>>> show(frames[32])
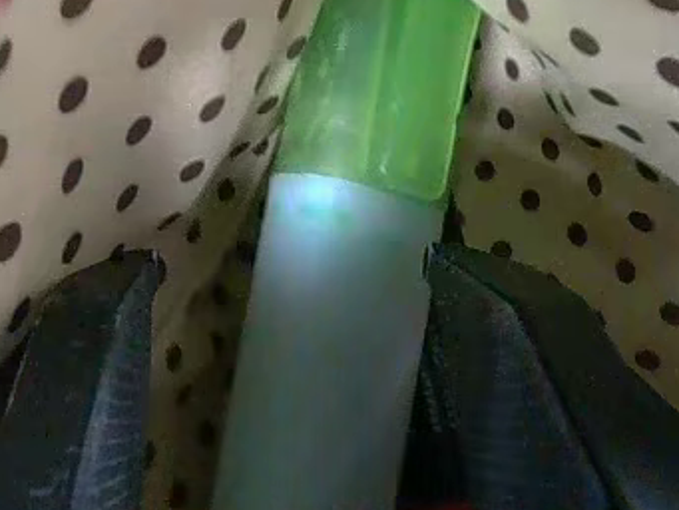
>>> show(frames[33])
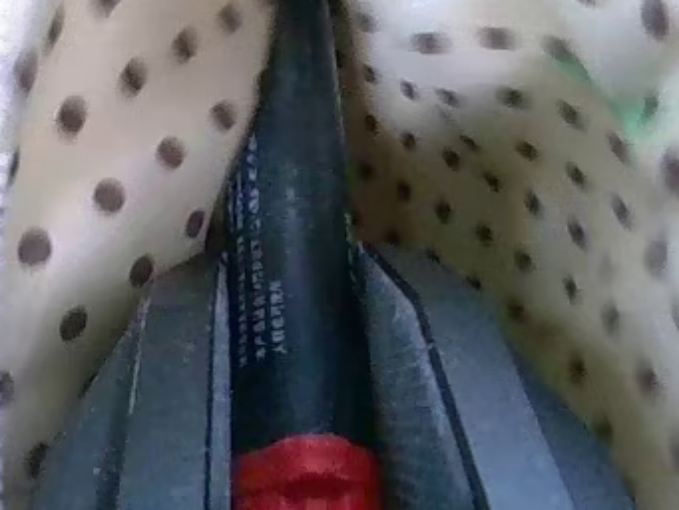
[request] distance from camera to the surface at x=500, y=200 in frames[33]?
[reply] 10.5 centimeters.
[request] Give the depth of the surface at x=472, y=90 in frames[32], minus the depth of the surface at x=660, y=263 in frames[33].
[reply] 6.3 centimeters.
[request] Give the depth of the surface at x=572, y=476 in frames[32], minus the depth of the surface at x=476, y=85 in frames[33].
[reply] -3.3 centimeters.
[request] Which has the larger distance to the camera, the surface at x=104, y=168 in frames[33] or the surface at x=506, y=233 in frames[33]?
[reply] The surface at x=506, y=233 in frames[33].
